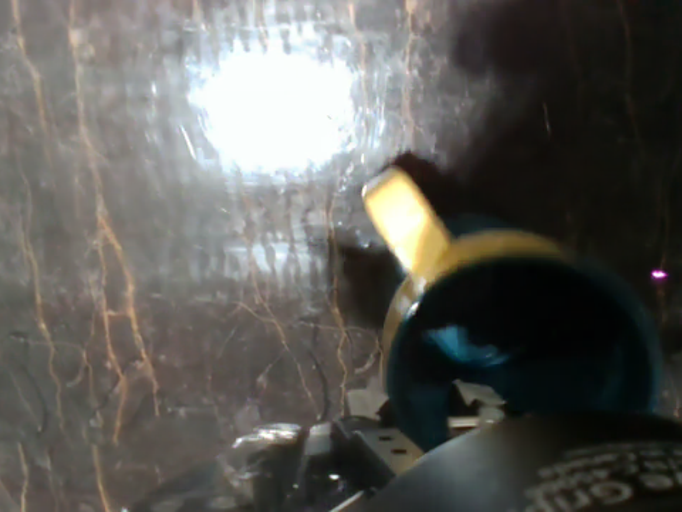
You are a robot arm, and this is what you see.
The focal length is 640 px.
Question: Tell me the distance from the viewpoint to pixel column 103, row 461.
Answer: 33.2 centimeters

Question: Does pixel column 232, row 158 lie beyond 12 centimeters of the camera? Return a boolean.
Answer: true

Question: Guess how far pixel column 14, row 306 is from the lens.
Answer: 31.2 centimeters

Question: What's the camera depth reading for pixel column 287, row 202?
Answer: 29.5 centimeters

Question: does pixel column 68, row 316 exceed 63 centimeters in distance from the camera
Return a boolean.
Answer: false

